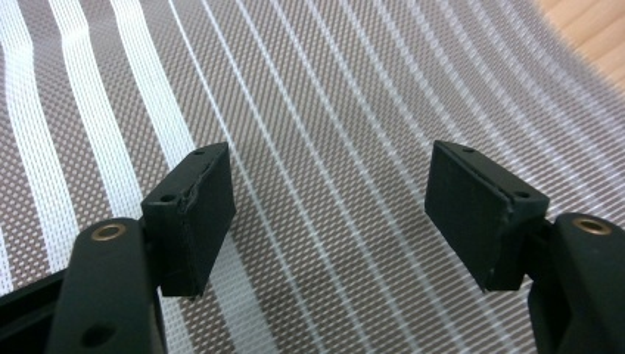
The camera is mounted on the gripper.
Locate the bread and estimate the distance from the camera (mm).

I don't see any bread in this image.

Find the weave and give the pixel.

(332, 111)

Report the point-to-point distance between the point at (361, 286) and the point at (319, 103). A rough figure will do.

Approx. 79 millimetres.

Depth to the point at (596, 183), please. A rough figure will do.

Approx. 132 millimetres.

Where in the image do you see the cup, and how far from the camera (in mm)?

I can't tell, because I don't see any cup.

